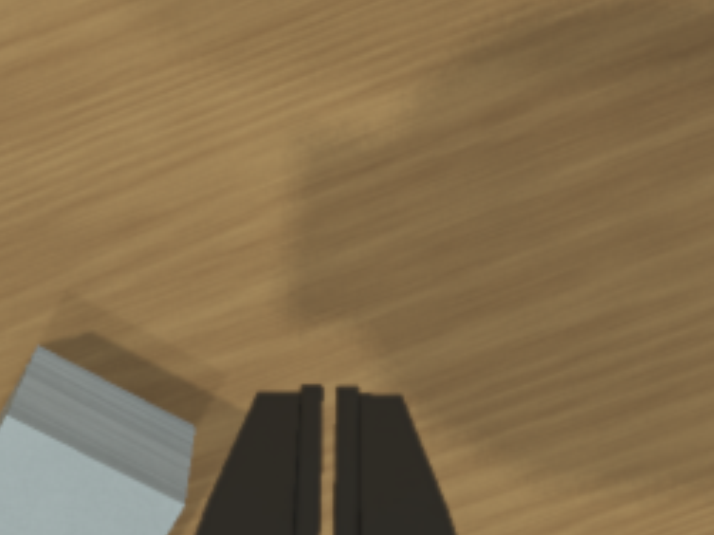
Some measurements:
How far into the scene is the block seen at column 64, row 502, counting from the camera? Use a full sentence. -> The distance between the lens and the block seen at column 64, row 502 is 19 cm.
What is the distance between the camera and the spot at column 137, row 69? Use a full sentence. -> From where the picture was taken, the spot at column 137, row 69 is about 20 cm away.
Can you tell how far the spot at column 118, row 118 is from the camera? Use a full sentence. -> Judging by eye, the spot at column 118, row 118 is 20 cm from the camera.
Tell me how far into the scene the spot at column 610, row 155 sits, measured from the camera. Use a full sentence. -> The spot at column 610, row 155 lies at roughly 21 cm from the camera.
Where along the depth axis is the spot at column 621, row 189, counting from the camera? Use a full sentence. -> From where the picture was taken, the spot at column 621, row 189 is about 21 cm away.
Give me the range from the camera to the spot at column 120, row 414. Use a full sentence. -> From the lens, the spot at column 120, row 414 is about 21 cm away.
